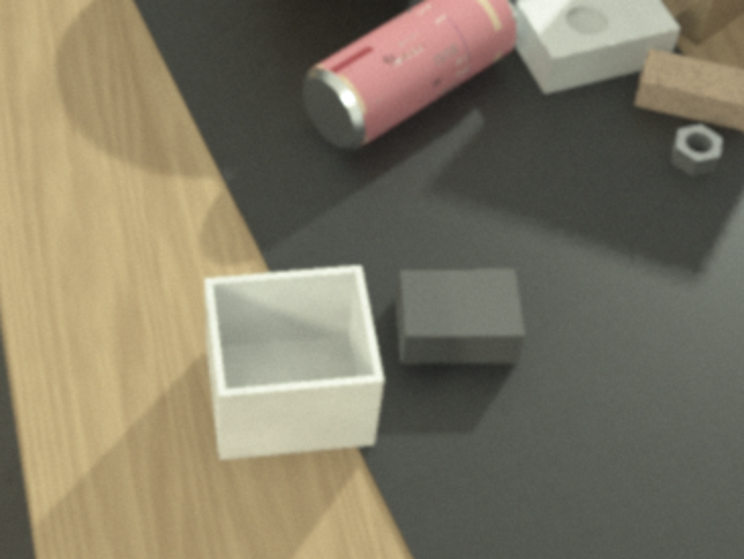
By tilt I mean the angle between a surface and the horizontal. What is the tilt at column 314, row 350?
~0°.
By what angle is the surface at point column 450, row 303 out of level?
~0°.
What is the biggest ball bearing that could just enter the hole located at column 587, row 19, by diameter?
~26 millimetres.
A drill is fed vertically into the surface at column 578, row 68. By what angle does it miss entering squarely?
~90°.
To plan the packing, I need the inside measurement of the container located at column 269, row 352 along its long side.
~73 millimetres.
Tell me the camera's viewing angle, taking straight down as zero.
~37°.
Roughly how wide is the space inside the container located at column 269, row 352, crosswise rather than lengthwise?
~63 millimetres.
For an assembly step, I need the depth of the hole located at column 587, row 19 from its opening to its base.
~6 millimetres.
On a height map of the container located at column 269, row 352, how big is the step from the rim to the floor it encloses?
~57 millimetres.
